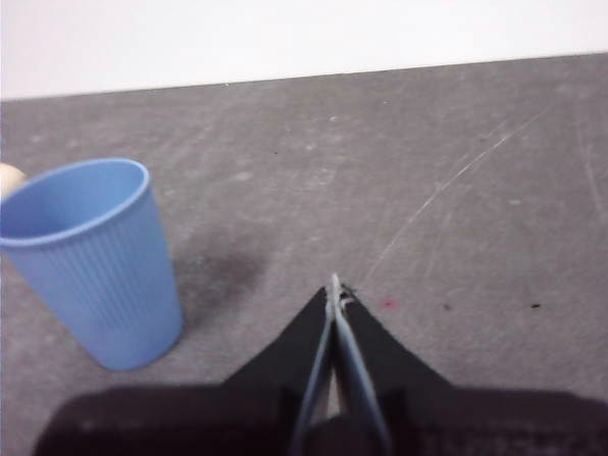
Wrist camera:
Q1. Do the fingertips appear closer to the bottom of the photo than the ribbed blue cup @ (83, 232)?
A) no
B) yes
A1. B)

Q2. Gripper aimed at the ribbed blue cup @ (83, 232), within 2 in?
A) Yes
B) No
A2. B)

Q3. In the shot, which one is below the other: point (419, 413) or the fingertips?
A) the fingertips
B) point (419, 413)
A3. B)

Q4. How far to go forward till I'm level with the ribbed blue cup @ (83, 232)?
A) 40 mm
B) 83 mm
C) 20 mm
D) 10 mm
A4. B)

